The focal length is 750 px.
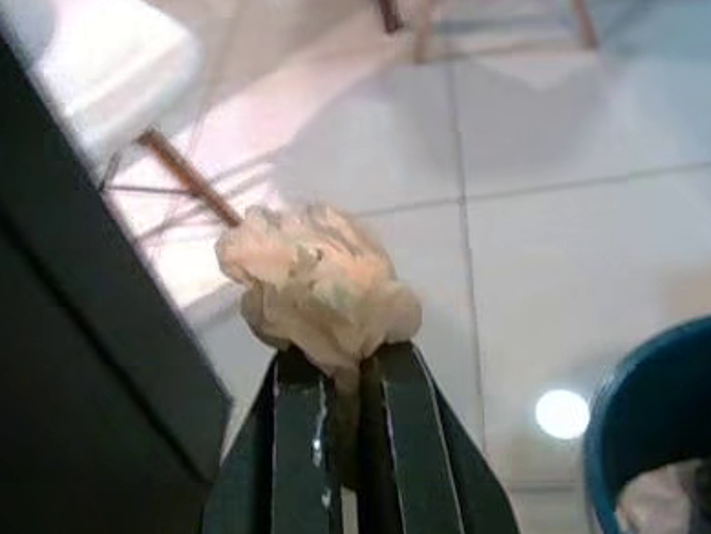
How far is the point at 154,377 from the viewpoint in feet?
2.75

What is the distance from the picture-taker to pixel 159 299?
880 mm

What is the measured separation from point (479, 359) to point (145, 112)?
533 mm

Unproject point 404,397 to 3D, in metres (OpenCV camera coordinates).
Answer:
(0.005, 0.014, 0.084)

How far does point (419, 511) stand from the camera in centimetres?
7.3

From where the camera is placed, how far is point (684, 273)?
3.384ft

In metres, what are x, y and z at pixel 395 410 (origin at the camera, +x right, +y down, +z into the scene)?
(0.004, 0.015, 0.083)

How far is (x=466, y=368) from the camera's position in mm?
1005

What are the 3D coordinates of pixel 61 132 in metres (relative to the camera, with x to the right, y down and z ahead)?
(-0.297, -0.135, 0.725)

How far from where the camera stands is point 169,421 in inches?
33.74

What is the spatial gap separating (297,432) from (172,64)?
0.92 meters

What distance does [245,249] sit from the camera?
99mm

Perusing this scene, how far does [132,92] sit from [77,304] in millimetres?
322

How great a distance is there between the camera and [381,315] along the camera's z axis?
0.304ft

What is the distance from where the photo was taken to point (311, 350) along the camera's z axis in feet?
0.30
